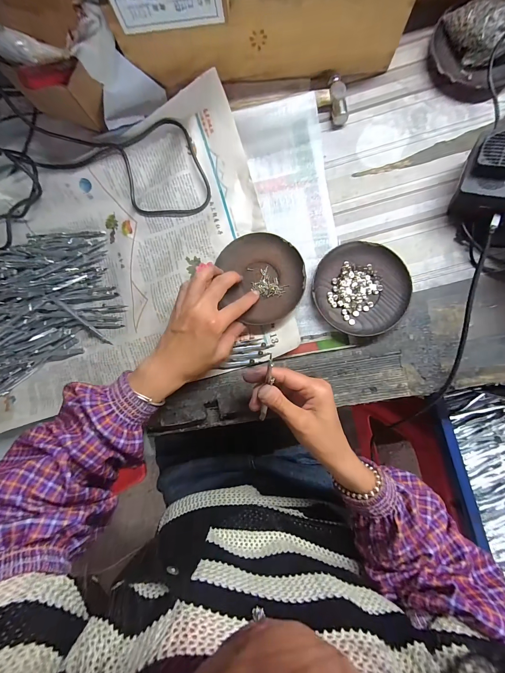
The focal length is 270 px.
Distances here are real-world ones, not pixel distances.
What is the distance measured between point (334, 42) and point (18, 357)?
0.580m

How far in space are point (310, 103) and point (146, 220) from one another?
0.252 m

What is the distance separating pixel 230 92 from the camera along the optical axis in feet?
1.283

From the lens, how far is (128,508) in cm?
94.5

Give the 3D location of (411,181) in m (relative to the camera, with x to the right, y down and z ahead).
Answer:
(0.206, -0.202, 0.354)

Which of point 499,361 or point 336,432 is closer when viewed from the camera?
point 336,432

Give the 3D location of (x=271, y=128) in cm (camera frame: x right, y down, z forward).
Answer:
(2.4, -26.8, 35.3)

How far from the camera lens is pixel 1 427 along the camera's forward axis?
371 mm

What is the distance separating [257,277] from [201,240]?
9.2 centimetres

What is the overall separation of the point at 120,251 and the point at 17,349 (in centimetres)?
19.3

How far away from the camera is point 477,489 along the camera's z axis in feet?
1.454

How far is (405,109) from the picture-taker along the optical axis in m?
0.361

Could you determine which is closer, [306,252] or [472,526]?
[306,252]

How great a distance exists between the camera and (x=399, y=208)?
0.355m

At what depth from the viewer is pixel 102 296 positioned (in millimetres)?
379

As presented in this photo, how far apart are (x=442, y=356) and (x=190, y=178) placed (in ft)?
1.303

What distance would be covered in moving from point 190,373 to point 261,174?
0.935 feet

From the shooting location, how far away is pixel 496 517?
43.3 cm

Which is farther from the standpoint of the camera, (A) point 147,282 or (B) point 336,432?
(A) point 147,282

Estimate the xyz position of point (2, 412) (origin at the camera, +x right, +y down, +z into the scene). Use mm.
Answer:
(-345, 105, 377)

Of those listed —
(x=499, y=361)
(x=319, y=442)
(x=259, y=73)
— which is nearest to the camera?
(x=319, y=442)

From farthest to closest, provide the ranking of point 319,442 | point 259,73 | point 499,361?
1. point 259,73
2. point 499,361
3. point 319,442

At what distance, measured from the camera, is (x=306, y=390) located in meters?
0.277
